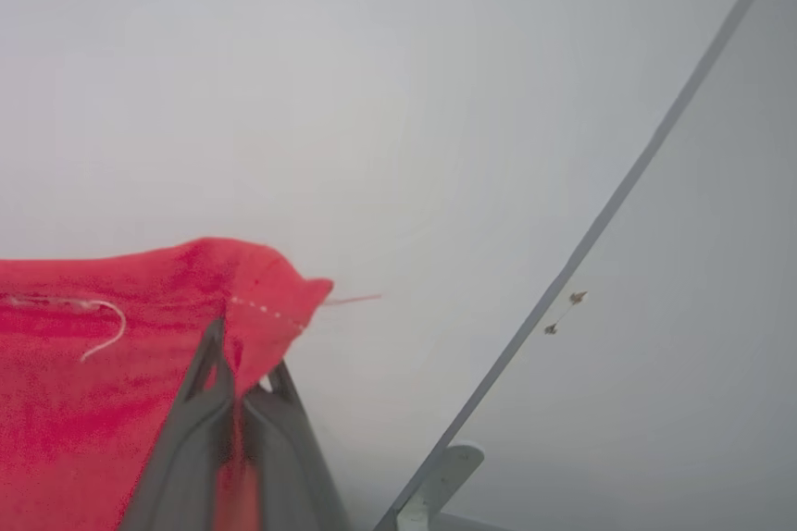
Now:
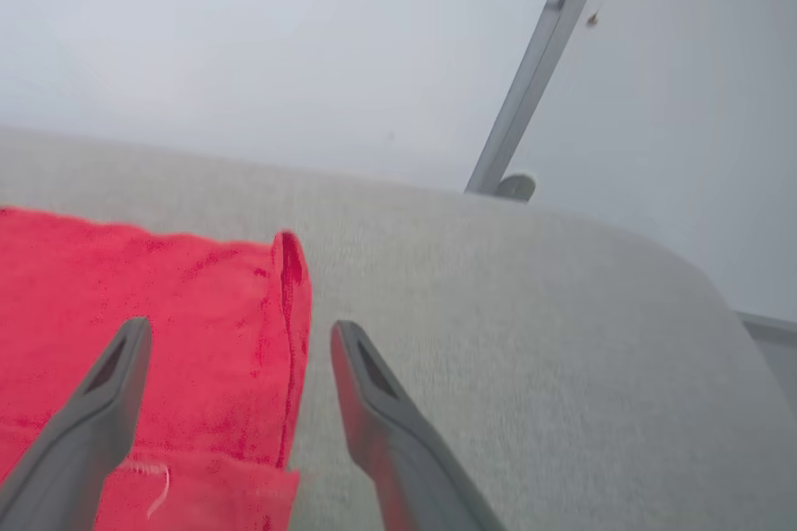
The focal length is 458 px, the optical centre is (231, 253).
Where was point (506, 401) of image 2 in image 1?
out of view
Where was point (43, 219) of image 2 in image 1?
out of view
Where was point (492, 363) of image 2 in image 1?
out of view
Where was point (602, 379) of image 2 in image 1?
out of view
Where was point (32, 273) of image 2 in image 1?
out of view
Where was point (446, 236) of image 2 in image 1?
out of view
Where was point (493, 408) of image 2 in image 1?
out of view
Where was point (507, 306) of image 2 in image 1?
out of view
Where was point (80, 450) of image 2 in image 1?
on the gripper
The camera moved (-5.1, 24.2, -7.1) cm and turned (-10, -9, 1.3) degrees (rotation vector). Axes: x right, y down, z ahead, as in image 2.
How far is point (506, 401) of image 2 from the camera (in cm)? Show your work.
Match in image 1: out of view, so can't triangulate
Depth by eye ≈ 23.6 cm
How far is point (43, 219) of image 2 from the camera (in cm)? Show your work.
Match in image 1: out of view, so can't triangulate
Depth by eye ≈ 32.2 cm
